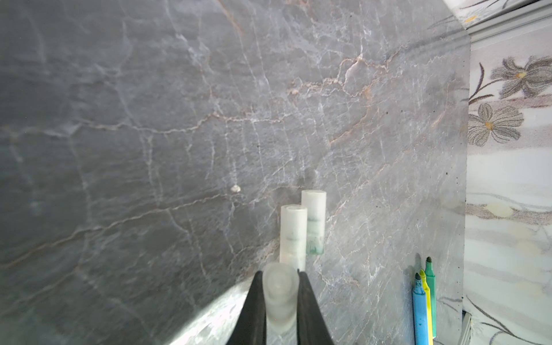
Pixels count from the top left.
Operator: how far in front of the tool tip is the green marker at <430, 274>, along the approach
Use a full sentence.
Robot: In the pointing direction, the distance still to close between the jaws and the green marker at <430, 274> is 12.2cm.
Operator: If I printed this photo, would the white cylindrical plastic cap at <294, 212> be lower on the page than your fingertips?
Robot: No.
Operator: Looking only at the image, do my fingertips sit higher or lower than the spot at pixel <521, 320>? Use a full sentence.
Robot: In the image, the fingertips appear higher than the spot at pixel <521, 320>.
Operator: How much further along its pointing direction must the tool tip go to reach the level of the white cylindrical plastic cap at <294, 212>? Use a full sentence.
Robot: The forward distance from the fingertips along the gripper's pointing direction to the white cylindrical plastic cap at <294, 212> is 2.5cm.
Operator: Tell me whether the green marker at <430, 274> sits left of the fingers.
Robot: No
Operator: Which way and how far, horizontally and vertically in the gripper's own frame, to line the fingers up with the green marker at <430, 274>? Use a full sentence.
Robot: The alignment correction needed for the green marker at <430, 274> in the gripper frame is 21.6cm to the right and 16.4cm down.
